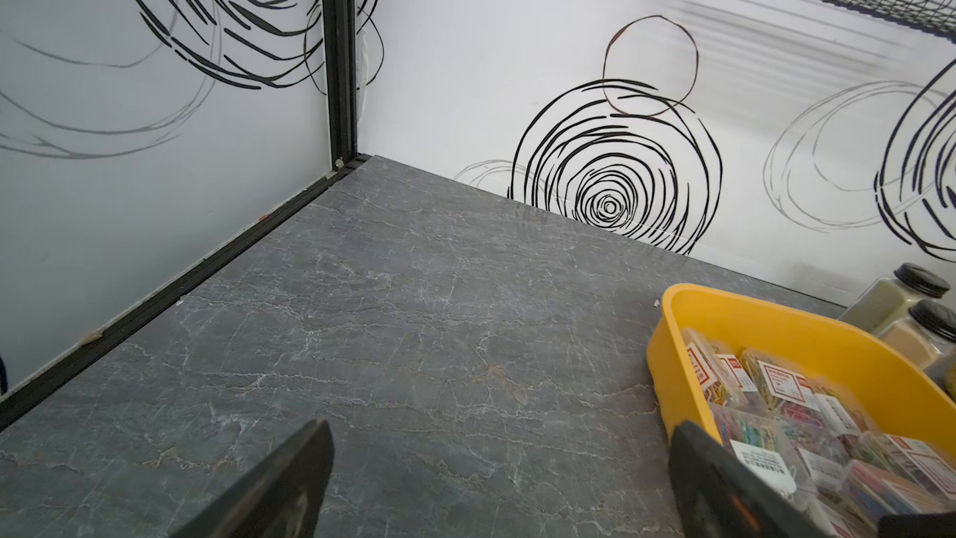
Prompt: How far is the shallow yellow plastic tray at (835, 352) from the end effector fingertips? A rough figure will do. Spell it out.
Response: Forty-three centimetres.

